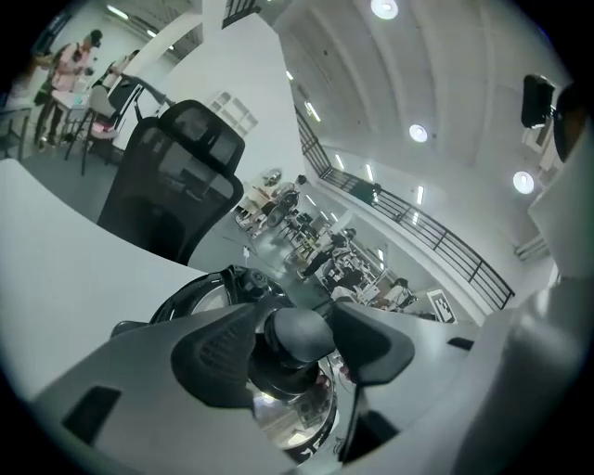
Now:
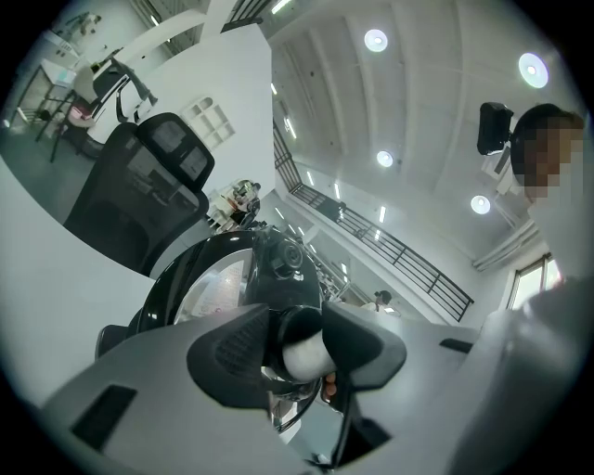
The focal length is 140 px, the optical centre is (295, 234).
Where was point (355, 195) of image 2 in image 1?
[390, 175]
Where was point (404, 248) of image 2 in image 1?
[445, 231]
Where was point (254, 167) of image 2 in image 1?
[281, 155]
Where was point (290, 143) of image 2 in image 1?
[315, 126]
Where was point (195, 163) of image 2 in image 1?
[224, 149]
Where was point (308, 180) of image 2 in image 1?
[338, 163]
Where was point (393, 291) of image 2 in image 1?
[432, 279]
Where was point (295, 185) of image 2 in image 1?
[325, 169]
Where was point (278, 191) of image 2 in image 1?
[308, 177]
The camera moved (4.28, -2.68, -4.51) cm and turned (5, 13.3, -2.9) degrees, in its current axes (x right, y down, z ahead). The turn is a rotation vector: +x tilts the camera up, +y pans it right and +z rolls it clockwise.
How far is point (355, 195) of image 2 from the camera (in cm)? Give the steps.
Match in image 1: (390, 175)
Lens distortion: too large to triangulate
Depth by eye ≈ 606.1 cm
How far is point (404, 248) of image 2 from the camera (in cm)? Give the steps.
Match in image 1: (445, 231)
Lens distortion: too large to triangulate
Depth by eye ≈ 413.7 cm
